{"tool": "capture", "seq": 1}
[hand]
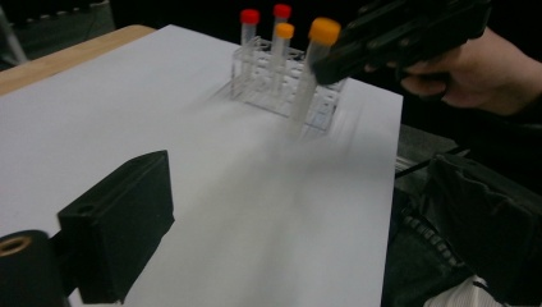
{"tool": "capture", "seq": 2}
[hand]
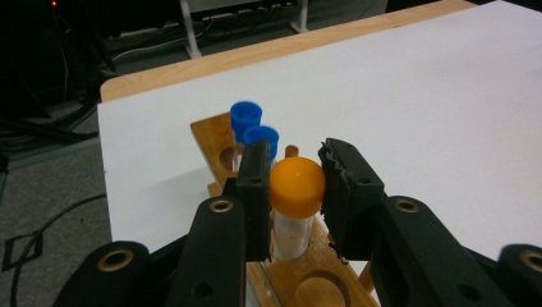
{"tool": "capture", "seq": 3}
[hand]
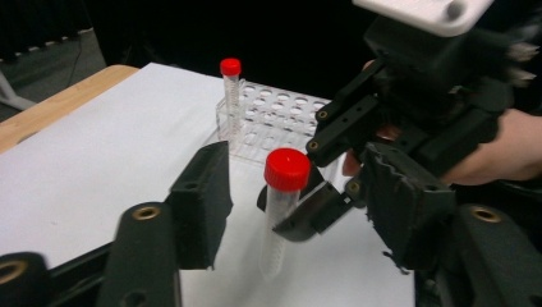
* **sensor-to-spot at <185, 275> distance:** 25.3 centimetres
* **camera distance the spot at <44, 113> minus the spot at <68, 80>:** -121.1 centimetres
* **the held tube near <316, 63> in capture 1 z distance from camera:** 22.0 centimetres
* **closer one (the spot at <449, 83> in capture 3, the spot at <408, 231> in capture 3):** the spot at <408, 231> in capture 3
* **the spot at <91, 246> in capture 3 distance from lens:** 26.8 centimetres
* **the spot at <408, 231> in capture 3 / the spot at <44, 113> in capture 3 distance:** 56.1 centimetres
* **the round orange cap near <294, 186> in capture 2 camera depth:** 8.6 centimetres
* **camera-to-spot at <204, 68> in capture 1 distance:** 48.3 centimetres
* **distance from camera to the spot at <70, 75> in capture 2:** 123.4 centimetres
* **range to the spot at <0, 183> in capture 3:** 31.6 centimetres
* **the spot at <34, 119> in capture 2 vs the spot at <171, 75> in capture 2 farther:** the spot at <34, 119> in capture 2
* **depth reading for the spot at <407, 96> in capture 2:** 35.9 centimetres
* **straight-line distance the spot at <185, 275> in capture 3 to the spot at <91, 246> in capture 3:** 10.0 centimetres
